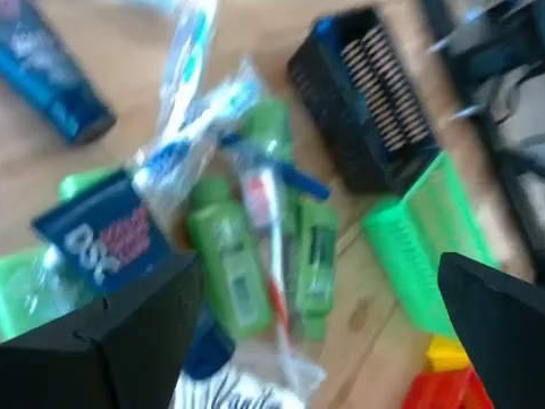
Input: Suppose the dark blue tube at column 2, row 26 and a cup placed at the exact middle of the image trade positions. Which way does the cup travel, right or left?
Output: Left
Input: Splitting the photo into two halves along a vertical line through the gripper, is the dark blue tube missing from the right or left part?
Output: Right
